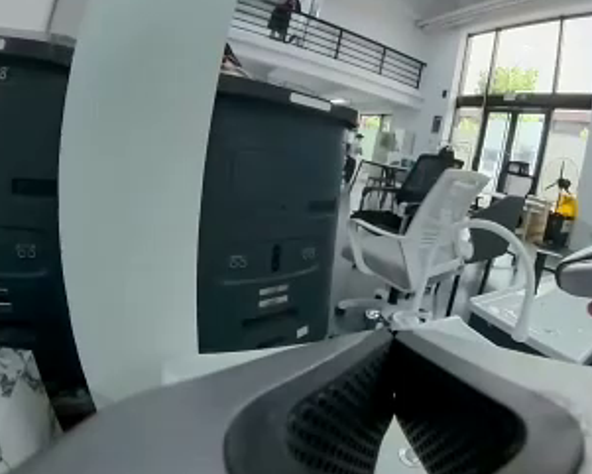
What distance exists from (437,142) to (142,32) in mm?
6920

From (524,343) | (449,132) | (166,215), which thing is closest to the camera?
(166,215)

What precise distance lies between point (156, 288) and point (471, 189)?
1216 mm

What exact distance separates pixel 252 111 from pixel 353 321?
1.198 meters

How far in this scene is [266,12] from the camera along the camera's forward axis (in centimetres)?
499.8

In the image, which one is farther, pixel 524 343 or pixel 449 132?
pixel 449 132

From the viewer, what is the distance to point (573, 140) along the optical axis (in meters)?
3.449

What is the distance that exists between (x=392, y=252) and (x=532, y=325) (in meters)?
0.630

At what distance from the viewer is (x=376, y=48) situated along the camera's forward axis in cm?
557.7

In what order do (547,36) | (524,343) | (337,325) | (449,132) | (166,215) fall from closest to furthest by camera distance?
1. (166,215)
2. (524,343)
3. (337,325)
4. (547,36)
5. (449,132)

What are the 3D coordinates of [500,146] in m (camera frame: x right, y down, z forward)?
(4.073, -1.784, 4.829)

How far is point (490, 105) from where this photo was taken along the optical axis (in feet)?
16.079

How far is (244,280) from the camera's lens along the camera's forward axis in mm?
873

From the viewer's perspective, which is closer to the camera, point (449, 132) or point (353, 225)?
point (353, 225)

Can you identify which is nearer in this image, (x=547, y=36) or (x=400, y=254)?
(x=400, y=254)

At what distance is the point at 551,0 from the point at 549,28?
0.595 meters

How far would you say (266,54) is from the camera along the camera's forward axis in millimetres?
5185

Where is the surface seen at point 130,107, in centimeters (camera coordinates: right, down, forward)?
(-23.7, -16.7, 38.5)

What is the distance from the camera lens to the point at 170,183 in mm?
441

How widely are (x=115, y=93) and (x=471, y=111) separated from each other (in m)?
6.946

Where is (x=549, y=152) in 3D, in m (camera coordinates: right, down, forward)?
(4.488, -1.434, 3.886)

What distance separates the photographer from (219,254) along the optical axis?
0.812 m

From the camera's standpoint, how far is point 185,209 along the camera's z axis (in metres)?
0.463
